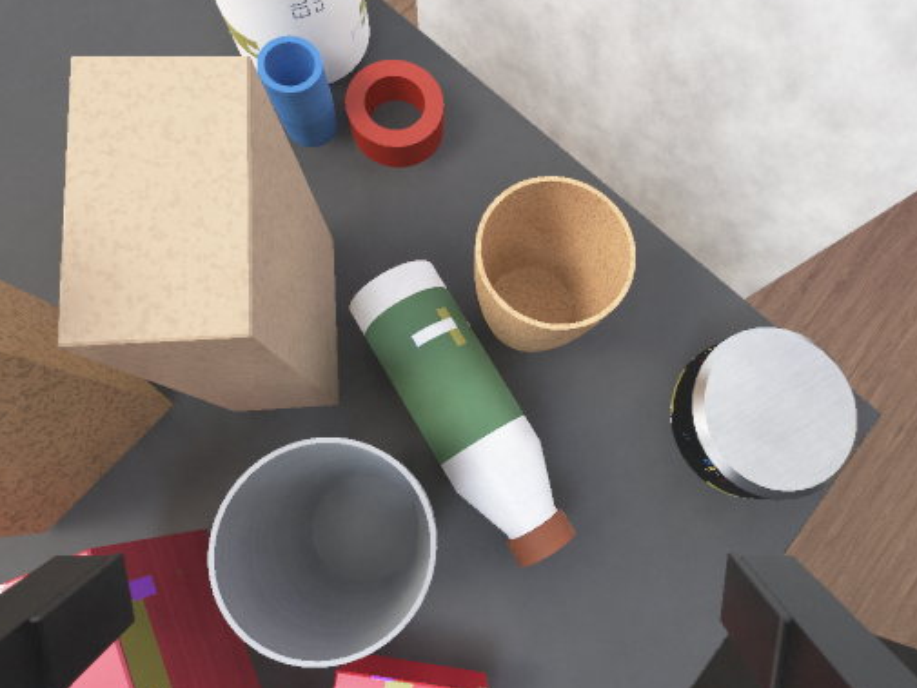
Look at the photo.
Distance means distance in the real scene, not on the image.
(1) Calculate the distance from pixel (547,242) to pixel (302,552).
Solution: 19.0 centimeters.
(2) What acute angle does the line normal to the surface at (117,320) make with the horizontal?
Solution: 90 degrees.
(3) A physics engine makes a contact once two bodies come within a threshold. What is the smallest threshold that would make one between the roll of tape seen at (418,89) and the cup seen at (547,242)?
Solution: 7.4 centimeters.
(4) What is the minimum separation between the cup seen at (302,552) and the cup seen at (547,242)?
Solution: 7.3 centimeters.
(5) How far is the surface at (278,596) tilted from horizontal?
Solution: 87 degrees.
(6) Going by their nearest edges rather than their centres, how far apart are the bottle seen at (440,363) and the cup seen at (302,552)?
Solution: 1.5 centimeters.
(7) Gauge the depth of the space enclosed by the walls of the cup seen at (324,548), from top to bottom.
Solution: 9.4 centimeters.
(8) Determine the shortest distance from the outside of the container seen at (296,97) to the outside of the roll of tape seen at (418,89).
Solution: 0.7 centimeters.
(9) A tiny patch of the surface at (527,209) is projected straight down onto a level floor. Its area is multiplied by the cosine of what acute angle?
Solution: 86 degrees.
